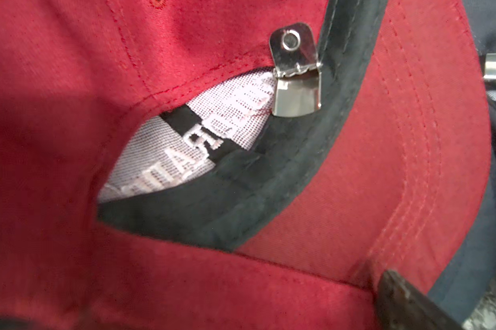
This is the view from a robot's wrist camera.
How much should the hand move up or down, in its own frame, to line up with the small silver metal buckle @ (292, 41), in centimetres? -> 7.3 up
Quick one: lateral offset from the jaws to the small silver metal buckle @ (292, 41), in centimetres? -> 1.5 right
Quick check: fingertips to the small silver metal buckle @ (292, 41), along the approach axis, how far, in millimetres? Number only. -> 40
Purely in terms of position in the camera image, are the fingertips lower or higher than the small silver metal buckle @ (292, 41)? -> lower
